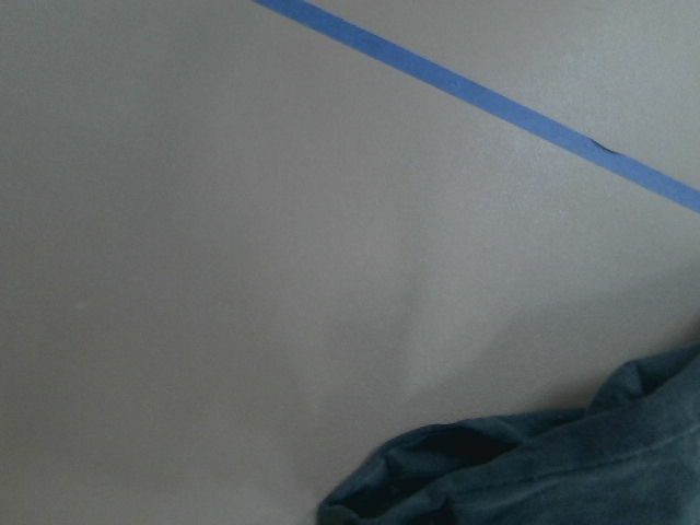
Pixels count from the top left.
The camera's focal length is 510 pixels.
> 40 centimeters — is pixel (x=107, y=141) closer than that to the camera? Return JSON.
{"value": true}
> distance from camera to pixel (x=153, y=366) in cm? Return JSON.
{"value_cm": 17.6}
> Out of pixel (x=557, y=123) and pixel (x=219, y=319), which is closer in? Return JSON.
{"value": "pixel (x=219, y=319)"}
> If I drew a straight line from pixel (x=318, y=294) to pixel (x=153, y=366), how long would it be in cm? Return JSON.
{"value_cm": 6.3}
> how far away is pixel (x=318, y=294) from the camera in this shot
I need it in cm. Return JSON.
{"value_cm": 19.0}
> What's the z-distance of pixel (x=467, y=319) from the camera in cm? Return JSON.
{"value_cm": 20.0}
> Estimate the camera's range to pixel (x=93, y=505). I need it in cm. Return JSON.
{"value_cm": 16.7}
